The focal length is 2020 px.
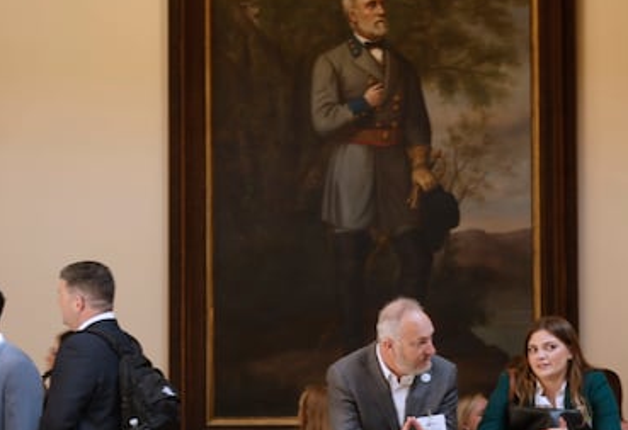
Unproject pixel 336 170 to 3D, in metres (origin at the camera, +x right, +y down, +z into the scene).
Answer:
(0.14, -0.27, 12.42)

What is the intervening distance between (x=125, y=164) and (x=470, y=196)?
214 cm

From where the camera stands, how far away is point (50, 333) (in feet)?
40.7

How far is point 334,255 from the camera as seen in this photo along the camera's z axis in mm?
12425

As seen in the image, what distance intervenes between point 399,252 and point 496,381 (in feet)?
3.24

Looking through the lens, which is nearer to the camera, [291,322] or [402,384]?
[402,384]

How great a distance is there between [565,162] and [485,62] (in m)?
0.80

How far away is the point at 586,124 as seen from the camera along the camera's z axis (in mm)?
12471

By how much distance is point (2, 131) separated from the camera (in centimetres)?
1247

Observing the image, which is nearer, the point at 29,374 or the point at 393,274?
the point at 29,374

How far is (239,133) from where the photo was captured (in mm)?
12457

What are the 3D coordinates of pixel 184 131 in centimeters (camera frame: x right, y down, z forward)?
(-79, -51, 1239)

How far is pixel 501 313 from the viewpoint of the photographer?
12373 mm

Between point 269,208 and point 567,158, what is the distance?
185cm

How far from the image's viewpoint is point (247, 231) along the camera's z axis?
1242 centimetres

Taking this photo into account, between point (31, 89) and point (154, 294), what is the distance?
1.49m

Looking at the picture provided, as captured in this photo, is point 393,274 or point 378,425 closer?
point 378,425

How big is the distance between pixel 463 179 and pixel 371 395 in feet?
16.9

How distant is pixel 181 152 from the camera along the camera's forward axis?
1238 cm

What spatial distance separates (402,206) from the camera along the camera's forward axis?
40.7ft

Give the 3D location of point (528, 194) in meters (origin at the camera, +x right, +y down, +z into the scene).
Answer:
(1.32, -0.13, 12.40)
